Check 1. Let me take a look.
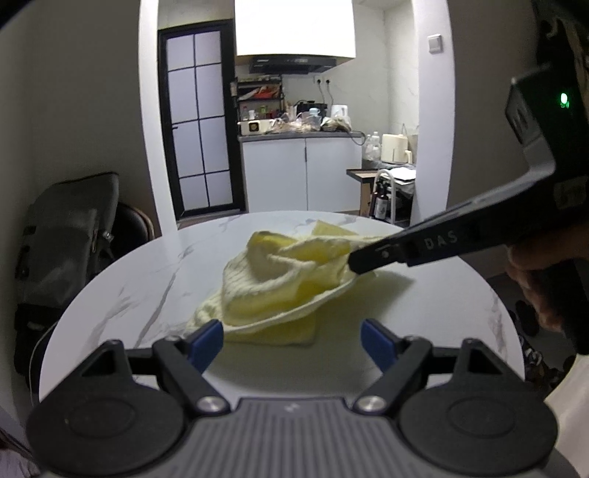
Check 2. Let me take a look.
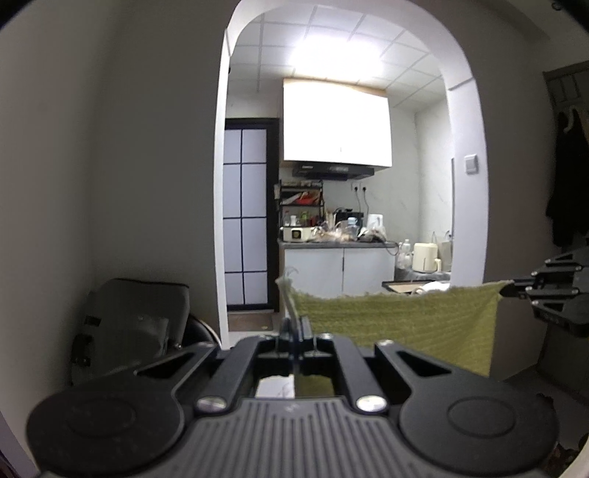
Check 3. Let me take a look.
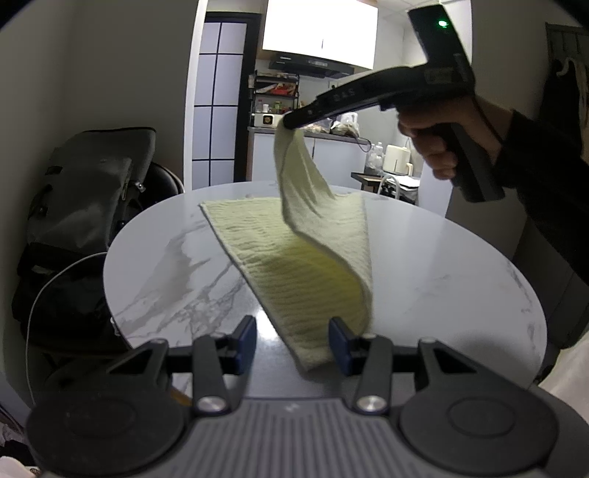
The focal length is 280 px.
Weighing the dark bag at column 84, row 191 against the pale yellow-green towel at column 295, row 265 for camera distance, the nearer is the pale yellow-green towel.
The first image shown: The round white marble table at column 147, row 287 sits 0.3 meters from the camera.
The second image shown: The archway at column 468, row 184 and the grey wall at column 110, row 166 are 1.5 meters apart.
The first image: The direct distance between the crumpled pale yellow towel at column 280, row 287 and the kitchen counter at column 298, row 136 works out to 2.0 meters.
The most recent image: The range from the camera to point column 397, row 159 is 2.1 meters.
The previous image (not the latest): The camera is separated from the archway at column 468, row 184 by 1.1 meters.
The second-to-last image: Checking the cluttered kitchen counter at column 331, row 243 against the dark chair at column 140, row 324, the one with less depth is the dark chair.
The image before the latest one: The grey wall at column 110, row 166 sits 0.8 meters from the camera.
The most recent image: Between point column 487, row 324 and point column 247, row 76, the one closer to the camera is point column 487, row 324.
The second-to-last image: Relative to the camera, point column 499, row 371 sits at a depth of 1.2 meters.
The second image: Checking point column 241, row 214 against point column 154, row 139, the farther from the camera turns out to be point column 241, row 214.
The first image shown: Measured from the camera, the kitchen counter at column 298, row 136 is 1.9 meters away.
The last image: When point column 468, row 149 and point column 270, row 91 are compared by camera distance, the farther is point column 270, row 91.
